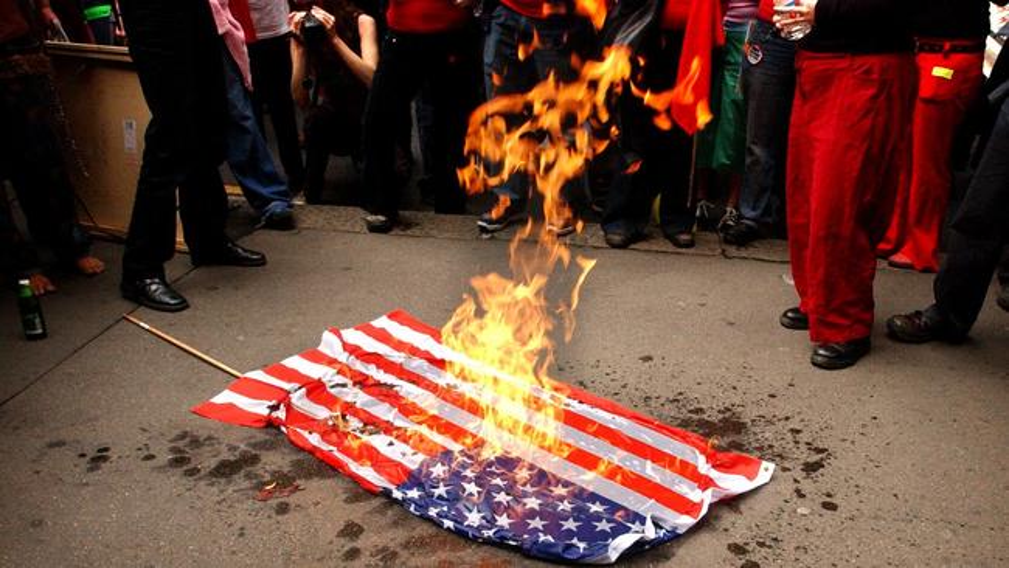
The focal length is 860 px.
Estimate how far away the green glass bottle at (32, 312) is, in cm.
407.0
